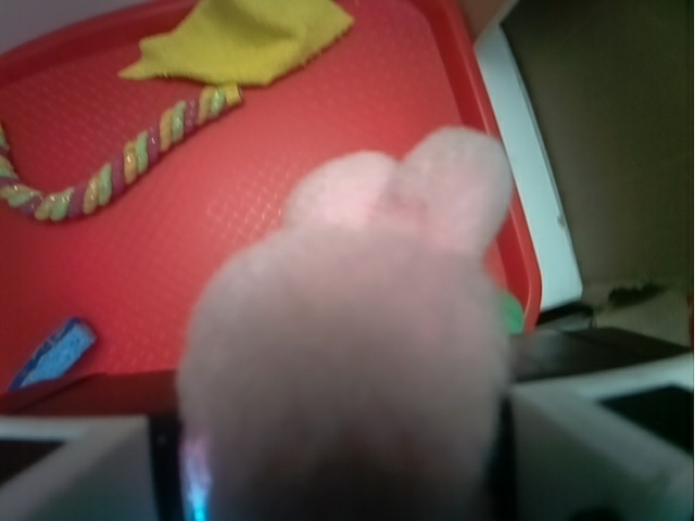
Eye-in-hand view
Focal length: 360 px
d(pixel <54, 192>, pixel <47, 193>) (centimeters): 0.5
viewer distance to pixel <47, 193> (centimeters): 22.4
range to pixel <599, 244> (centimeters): 24.9
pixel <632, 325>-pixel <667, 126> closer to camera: pixel <667, 126>
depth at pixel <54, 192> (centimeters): 22.5
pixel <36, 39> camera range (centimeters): 21.8
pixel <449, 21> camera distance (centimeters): 24.7
